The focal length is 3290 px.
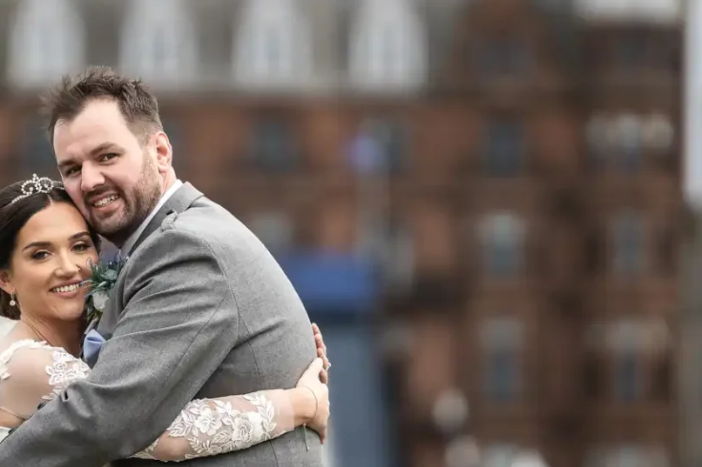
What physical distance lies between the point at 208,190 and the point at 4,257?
233 ft

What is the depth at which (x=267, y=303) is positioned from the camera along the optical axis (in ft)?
27.5

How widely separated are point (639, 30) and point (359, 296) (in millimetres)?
15352

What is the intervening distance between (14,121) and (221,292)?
233 ft

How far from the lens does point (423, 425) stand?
77.7 metres

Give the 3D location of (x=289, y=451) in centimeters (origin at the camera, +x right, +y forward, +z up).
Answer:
(-16, 833, -55)

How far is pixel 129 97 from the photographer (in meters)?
8.24

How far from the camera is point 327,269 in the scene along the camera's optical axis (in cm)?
6775

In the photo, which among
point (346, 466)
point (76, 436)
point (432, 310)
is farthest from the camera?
point (432, 310)

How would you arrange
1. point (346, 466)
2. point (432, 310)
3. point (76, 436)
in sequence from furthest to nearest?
point (432, 310) > point (346, 466) > point (76, 436)

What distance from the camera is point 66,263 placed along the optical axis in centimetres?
840

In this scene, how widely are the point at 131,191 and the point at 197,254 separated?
28 centimetres

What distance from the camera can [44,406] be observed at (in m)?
8.08

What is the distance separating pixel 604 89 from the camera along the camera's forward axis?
263 ft

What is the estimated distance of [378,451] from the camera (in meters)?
65.1

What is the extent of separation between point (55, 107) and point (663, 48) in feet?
238

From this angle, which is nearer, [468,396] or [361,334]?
[361,334]

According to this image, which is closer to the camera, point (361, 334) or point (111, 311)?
point (111, 311)

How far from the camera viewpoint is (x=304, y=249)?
7961cm

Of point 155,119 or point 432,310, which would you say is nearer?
point 155,119

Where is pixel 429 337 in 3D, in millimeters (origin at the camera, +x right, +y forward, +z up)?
(1912, 80084, -2539)

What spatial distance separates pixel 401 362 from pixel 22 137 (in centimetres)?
1067

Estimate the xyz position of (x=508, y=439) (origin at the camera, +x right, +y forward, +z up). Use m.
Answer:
(3.80, 79.81, -4.99)
